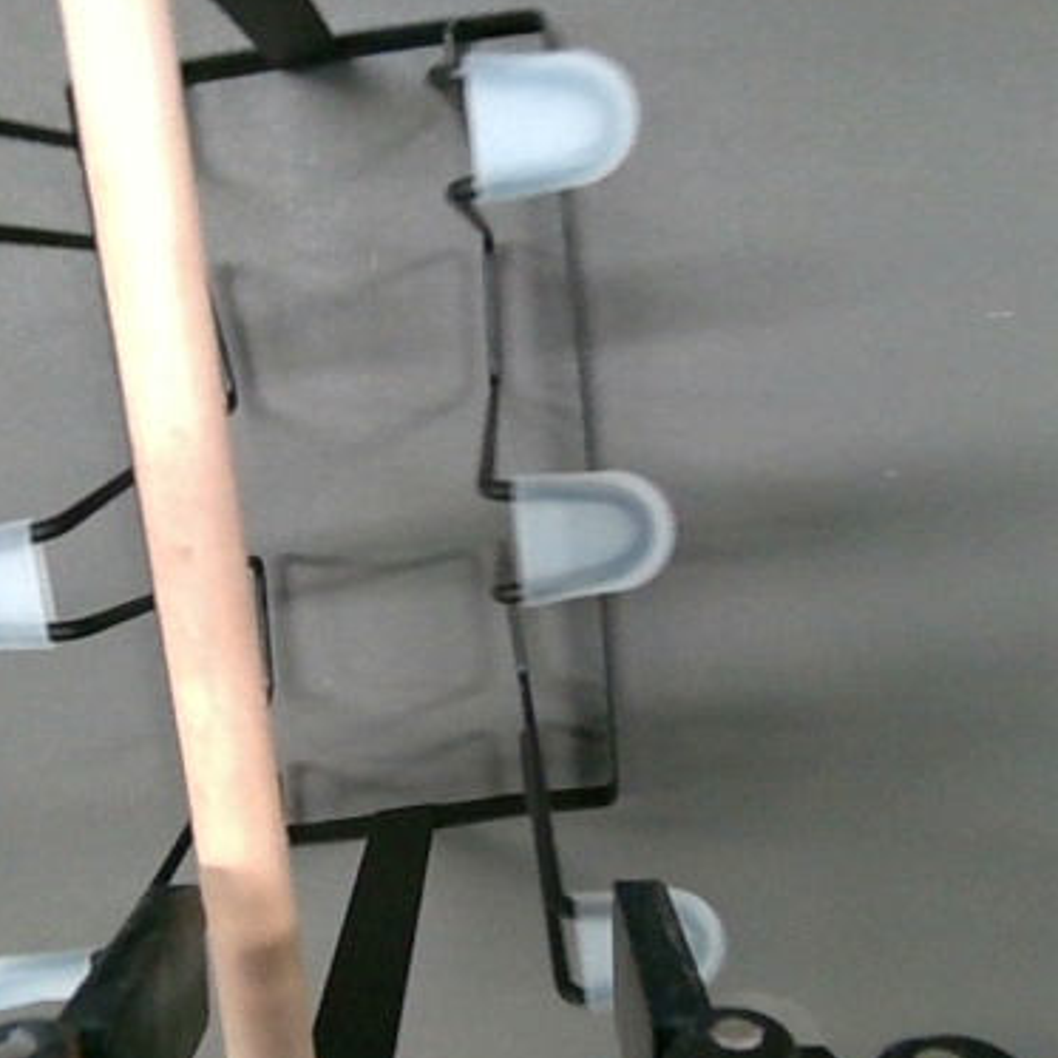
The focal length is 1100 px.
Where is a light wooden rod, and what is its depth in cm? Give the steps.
Location: (191, 557)
Endpoints: (152, 561), (245, 548)
Apparent span = √((245 - 152)² + (561 - 548)²) = 94 px
Real span ≈ 1.2 cm
Depth = focal length · real span / apparent span = 1100 · 1.2 / 94 = 14.0 cm
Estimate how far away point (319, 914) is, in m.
0.356
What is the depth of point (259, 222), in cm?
31.3
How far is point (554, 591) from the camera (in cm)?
17.5
